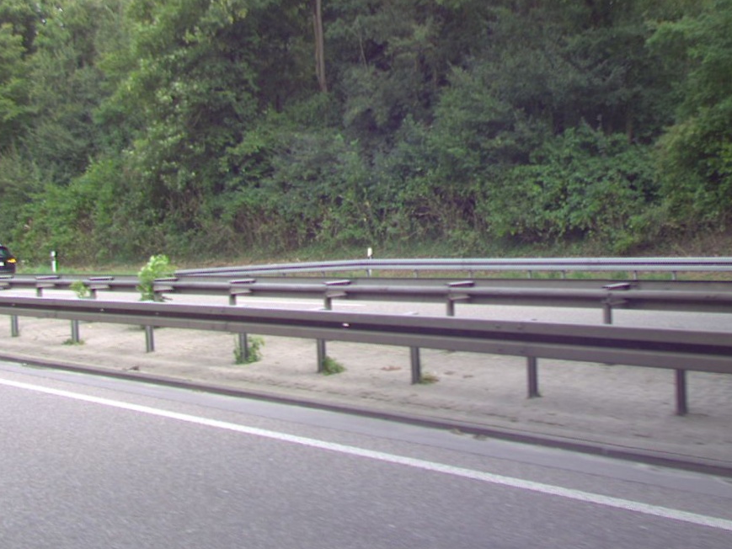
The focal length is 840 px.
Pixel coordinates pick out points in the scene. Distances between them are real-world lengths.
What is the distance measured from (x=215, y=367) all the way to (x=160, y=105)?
27.8m

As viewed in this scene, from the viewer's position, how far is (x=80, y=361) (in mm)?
11386

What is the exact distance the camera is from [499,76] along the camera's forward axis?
2869cm

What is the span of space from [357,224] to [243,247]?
25.2 ft

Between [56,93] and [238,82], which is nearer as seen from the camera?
[238,82]

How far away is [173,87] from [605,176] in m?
18.7

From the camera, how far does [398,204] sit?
1297 inches

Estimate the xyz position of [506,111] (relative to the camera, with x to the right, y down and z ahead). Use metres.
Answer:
(4.56, -5.14, 27.05)

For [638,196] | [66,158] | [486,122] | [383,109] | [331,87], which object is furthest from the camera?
[66,158]

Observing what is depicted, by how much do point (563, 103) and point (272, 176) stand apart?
1396 cm

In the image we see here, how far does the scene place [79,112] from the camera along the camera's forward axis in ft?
171

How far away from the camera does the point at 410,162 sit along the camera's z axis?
30.9m

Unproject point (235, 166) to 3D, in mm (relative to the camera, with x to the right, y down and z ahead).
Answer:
(-6097, -4924, 39102)

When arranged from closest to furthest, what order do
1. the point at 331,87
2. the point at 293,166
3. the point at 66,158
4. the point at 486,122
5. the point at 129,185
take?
1. the point at 486,122
2. the point at 293,166
3. the point at 331,87
4. the point at 129,185
5. the point at 66,158

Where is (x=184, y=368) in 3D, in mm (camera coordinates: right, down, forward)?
(-2186, 1088, 10146)

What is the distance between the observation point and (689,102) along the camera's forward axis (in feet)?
87.3

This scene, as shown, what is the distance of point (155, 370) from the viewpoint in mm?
10094

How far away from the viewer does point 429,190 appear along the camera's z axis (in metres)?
29.9

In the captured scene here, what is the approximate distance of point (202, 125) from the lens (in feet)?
121

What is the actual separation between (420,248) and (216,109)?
12458 millimetres

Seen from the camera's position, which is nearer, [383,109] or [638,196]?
[638,196]

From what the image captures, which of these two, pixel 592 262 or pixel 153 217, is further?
pixel 153 217

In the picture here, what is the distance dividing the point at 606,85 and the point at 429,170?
22.7 ft
